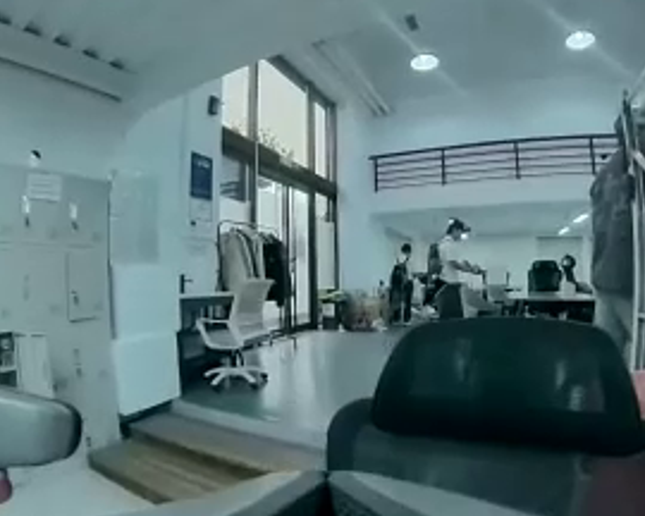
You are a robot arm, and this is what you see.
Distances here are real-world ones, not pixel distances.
Checking: how far is pixel <130, 132> from pixel <617, 498>? Round it. 3.4 metres
Can you tell how far pixel <197, 80> is from the camera? Round it. 2.4 metres
Give the 3D distance separating pixel <44, 481> and pixel <464, 13>. Round it. 6.5 metres
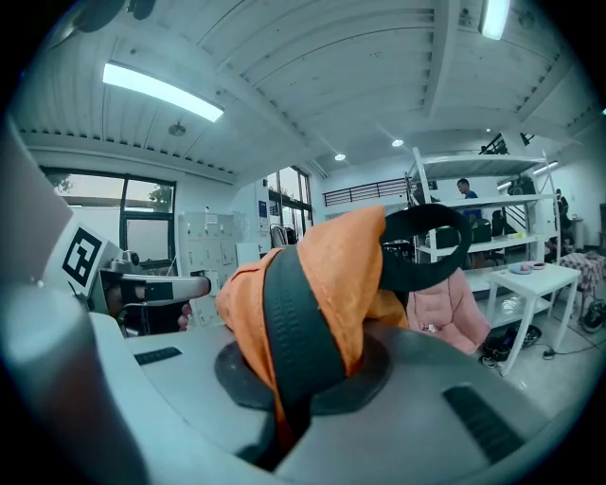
Checking: how far is pixel <270, 223> from pixel <273, 122>? Round it. 2.8 metres
Can you tell how far pixel <273, 122> is from the camera? Round it. 1.4 metres
Give the 3D distance separating pixel <388, 203> and pixel <176, 259>. Round it. 7.3 metres
